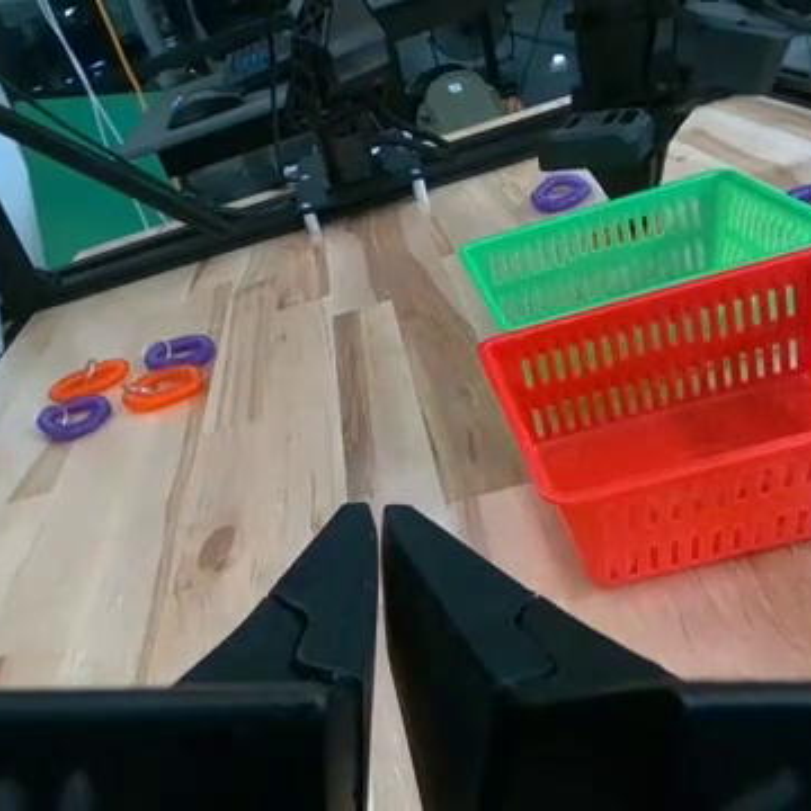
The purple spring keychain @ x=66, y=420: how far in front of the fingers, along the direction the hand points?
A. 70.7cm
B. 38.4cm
B.
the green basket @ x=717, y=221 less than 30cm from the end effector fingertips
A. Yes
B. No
B.
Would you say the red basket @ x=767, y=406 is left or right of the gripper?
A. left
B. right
B.
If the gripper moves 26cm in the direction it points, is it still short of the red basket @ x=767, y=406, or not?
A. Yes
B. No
B.
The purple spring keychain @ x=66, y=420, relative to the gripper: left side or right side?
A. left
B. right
A.
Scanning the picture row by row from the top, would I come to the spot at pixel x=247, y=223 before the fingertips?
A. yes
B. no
A.
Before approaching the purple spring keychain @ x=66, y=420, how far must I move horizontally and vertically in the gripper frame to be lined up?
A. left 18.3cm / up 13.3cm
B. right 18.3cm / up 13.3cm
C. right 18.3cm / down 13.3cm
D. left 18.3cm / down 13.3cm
D.
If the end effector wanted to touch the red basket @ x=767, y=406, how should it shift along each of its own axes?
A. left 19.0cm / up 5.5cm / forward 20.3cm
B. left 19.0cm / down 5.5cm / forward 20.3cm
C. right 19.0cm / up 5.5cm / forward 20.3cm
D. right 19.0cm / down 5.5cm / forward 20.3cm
D.
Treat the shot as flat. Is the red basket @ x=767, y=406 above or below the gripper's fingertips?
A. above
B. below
A.
